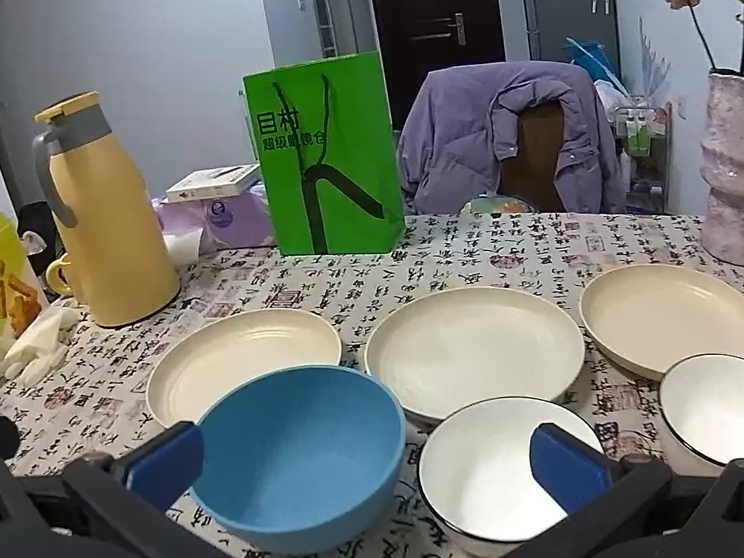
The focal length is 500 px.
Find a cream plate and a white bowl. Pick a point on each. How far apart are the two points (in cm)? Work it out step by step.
Cream plate: at (237, 349), depth: about 55.5 cm
White bowl: at (477, 483), depth: about 32.7 cm
Gap in the image plane: about 23.5 cm
Depth gap = 55.5 - 32.7 = 22.8 cm
Straight-line distance = sqrt(gap in the image plane^2 + depth gap^2) = sqrt(23.5^2 + 22.8^2) = 32.7 cm
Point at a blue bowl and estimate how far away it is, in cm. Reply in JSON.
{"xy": [305, 447], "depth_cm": 38.4}
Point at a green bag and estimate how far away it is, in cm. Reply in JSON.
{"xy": [320, 118], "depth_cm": 63.5}
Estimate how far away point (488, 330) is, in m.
0.51
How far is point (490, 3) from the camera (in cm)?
407.7
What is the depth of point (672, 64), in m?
1.61
